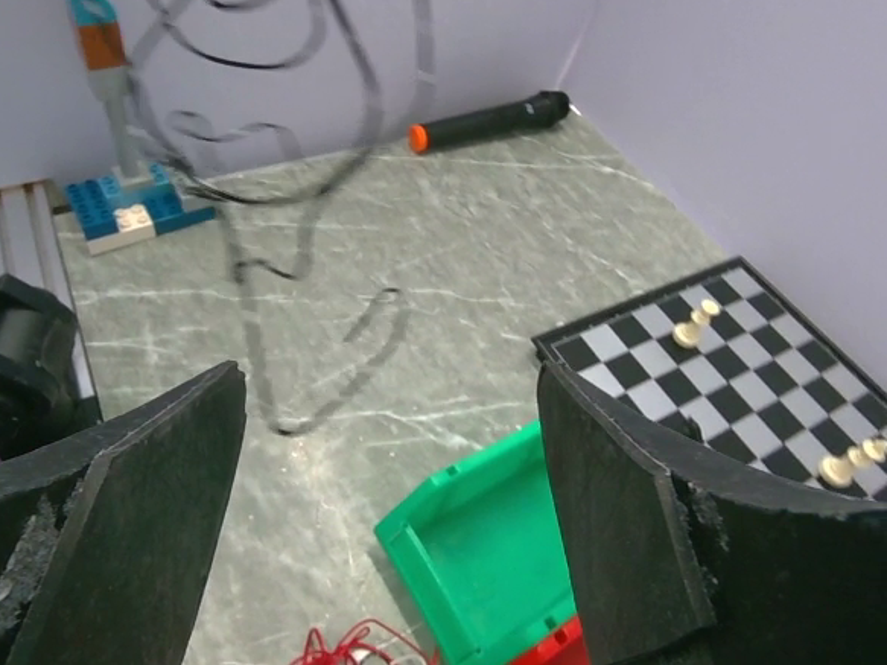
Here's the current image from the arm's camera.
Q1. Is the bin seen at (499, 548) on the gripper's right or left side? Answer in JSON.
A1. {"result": "right"}

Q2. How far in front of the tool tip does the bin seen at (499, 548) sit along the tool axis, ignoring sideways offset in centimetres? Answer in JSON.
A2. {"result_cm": 7.1}

